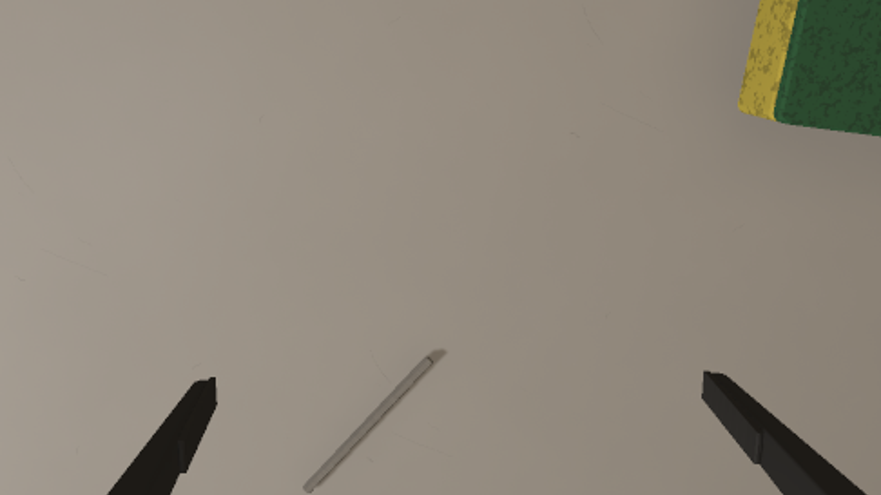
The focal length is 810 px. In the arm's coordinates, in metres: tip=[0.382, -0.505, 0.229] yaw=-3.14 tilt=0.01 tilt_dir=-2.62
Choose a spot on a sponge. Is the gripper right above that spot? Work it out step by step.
Sponge: at (874, 26)
Spot straight below the gripper: (416, 173)
Error right in the image: about 0.153 m
Error up in the image: about 0.056 m
Image right, in the arm's axes = (cos(yaw), sin(yaw)) = (cos(-3.14), sin(-3.14)) = (-1.000, -0.002)
Image up, in the arm's axes = (-sin(yaw), cos(yaw)) = (0.002, -1.000)
Move = error right * image right + error up * image up = 0.153 * (-1.000, -0.002) + 0.056 * (0.002, -1.000) = (-0.153, -0.056) m
Target = tip + move = (0.382, -0.505) + (-0.153, -0.056) = (0.229, -0.561) m
Length of the move = sqrt((-0.153)^2 + (-0.056)^2) = 0.163 m
Lined up (within 0.02 m)? 0.163 >= 0.02, so no
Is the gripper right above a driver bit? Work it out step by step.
Driver bit: at (368, 425)
Spot straight below the gripper: (416, 173)
Error right in the image: about -0.020 m
Error up in the image: about -0.104 m
Image right, in the arm's axes = (cos(yaw), sin(yaw)) = (cos(-3.14), sin(-3.14)) = (-1.000, -0.002)
Image up, in the arm's axes = (-sin(yaw), cos(yaw)) = (0.002, -1.000)
Move = error right * image right + error up * image up = -0.020 * (-1.000, -0.002) + (-0.104) * (0.002, -1.000) = (0.020, 0.104) m
Target = tip + move = (0.382, -0.505) + (0.020, 0.104) = (0.402, -0.401) m
Length of the move = sqrt(0.020^2 + 0.104^2) = 0.106 m
Lined up (within 0.02 m)? 0.106 >= 0.02, so no
